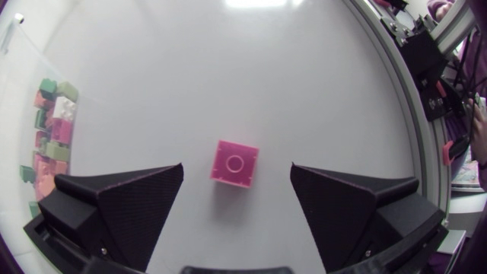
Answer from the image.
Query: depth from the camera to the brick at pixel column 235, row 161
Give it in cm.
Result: 13.1 centimetres.
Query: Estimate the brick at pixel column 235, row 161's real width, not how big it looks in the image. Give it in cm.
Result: 3.1 centimetres.
